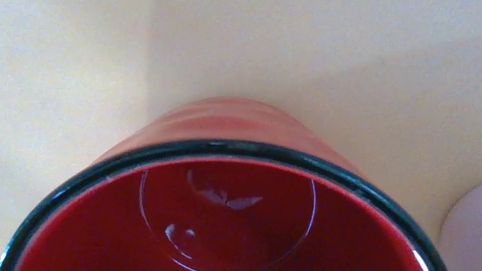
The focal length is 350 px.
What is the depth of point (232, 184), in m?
0.14
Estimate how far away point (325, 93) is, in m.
0.13
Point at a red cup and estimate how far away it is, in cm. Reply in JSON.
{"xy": [225, 241], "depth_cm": 14.1}
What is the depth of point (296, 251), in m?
0.14
